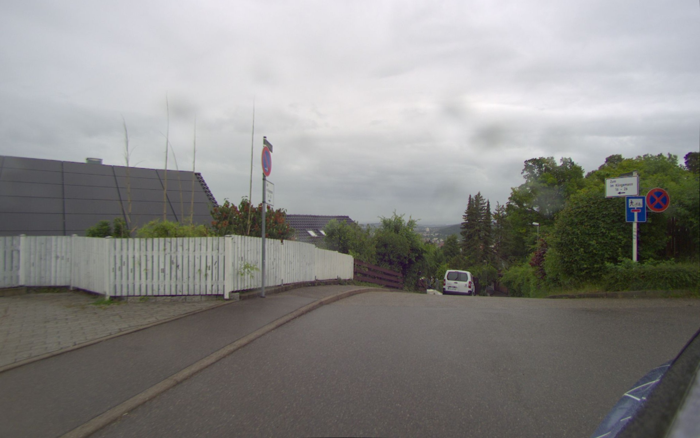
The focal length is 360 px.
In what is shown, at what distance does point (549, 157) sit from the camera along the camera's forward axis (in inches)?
2994

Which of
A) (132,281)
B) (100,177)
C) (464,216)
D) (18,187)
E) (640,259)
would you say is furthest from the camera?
(464,216)

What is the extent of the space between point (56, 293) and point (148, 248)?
103 inches

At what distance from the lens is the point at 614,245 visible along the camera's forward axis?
31.3 ft

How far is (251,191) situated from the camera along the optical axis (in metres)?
7.07

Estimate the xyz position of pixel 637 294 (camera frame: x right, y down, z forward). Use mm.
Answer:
(6783, 1762, 8396)

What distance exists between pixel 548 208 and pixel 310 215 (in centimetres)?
6196

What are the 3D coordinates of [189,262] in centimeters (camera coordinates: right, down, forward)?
(-275, 82, 638)

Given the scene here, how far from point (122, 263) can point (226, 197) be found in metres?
3.92

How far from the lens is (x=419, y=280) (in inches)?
1001

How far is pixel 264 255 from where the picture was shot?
24.8 ft

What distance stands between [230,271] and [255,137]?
2453 mm

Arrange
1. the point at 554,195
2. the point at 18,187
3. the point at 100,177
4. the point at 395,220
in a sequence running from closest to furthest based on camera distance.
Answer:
the point at 18,187 → the point at 100,177 → the point at 395,220 → the point at 554,195

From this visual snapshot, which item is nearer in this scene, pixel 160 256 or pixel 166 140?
pixel 160 256

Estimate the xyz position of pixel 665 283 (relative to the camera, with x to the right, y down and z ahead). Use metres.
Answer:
(7.22, 1.49, 8.15)

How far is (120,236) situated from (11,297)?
6.90 ft

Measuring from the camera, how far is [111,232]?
7.82 metres

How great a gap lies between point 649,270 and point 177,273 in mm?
10282

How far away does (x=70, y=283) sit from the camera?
292 inches

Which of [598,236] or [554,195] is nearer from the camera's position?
[598,236]

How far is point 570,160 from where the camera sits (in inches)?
2979

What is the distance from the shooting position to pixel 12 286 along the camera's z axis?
733cm

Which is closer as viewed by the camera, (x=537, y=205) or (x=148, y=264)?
(x=148, y=264)
